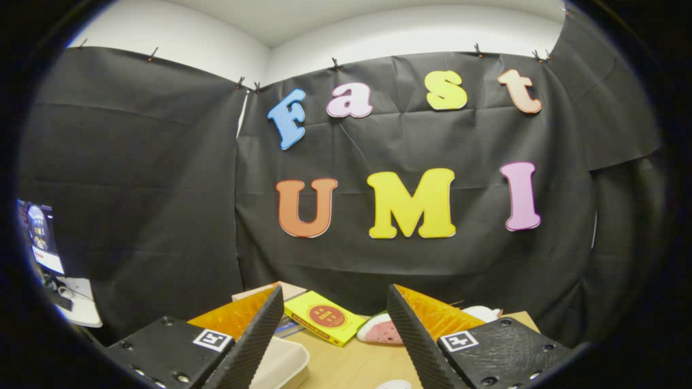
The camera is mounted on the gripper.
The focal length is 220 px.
Seen from the camera, the yellow box seen at (x=324, y=317) lies at a depth of 62.9 cm.
For the surface at (x=375, y=288) versus the surface at (x=268, y=188), closer to the camera is the surface at (x=375, y=288).
The distance between the camera and the surface at (x=182, y=140) comes out to 89.8 cm.
The surface at (x=467, y=326) sits 8.1 cm from the camera.
